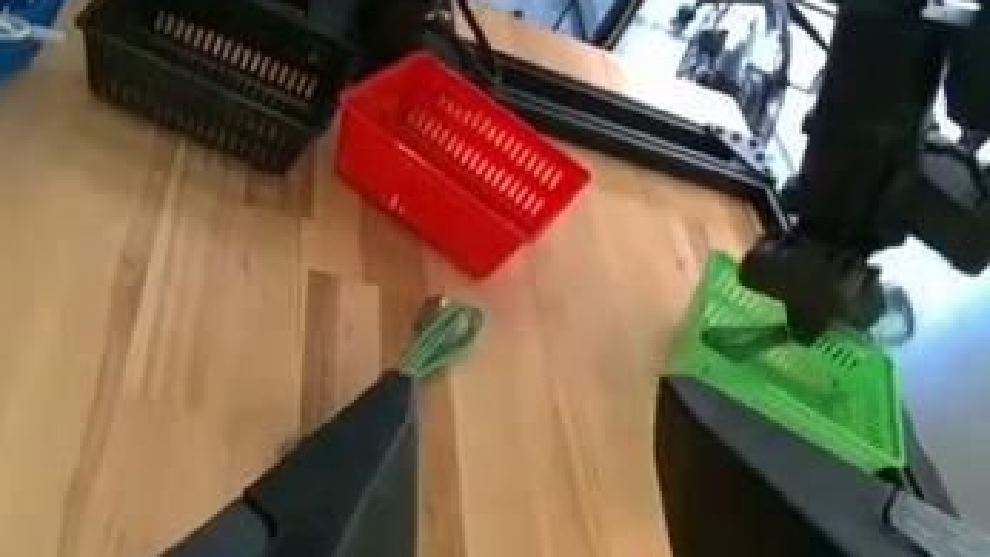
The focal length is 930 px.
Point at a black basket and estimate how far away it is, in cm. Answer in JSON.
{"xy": [164, 18], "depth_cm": 62.8}
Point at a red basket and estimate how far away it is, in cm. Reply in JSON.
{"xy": [435, 175], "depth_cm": 57.5}
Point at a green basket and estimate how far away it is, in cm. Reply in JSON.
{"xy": [848, 375], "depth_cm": 65.8}
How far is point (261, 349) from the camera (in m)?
0.492
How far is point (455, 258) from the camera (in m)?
0.605
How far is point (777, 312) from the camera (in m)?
0.651
